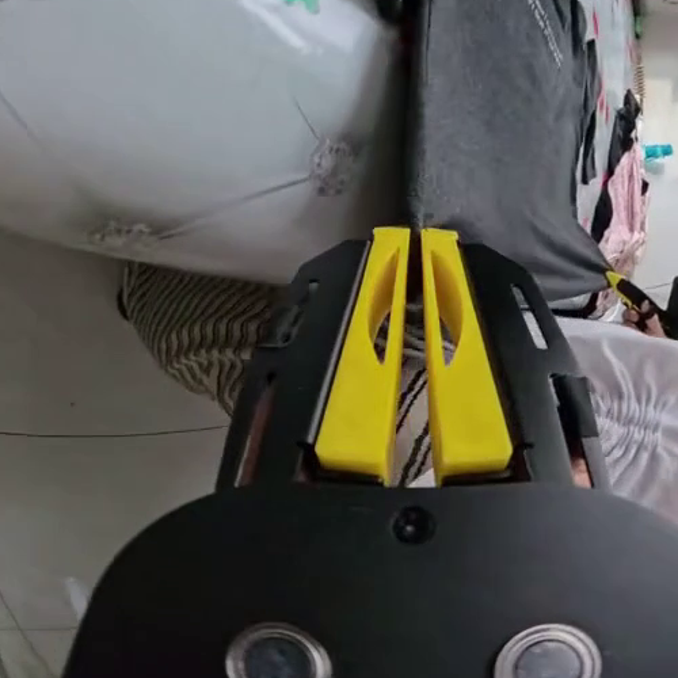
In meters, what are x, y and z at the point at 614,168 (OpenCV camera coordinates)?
(1.080, -0.622, 1.123)

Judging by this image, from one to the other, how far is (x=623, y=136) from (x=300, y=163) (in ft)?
5.396

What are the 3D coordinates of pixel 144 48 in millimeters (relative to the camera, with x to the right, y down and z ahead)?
(-102, -126, 136)

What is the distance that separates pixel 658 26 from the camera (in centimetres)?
143.7

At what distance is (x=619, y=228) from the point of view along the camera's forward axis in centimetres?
115.0

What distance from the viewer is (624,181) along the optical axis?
115.9 cm

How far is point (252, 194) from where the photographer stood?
0.701ft

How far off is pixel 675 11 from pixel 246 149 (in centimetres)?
334.9

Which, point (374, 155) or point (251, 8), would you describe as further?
point (374, 155)

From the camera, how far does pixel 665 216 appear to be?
179.3 centimetres

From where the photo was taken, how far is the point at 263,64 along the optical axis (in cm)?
17.9

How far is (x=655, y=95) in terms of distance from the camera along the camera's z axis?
1644mm

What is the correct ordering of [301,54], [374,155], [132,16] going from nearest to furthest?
1. [132,16]
2. [301,54]
3. [374,155]

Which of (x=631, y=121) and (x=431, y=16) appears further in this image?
(x=631, y=121)

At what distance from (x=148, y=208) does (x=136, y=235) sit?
21 millimetres

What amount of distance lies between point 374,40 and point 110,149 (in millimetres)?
203

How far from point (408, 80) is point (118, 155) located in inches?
8.85

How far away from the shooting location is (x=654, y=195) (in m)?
1.821

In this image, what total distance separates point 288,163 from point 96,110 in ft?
0.378

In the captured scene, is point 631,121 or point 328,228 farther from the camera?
point 631,121

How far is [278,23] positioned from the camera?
174 millimetres

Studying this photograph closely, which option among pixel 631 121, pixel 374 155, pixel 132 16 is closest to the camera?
pixel 132 16

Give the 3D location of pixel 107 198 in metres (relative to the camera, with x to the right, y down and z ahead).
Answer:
(-0.122, -0.062, 0.172)
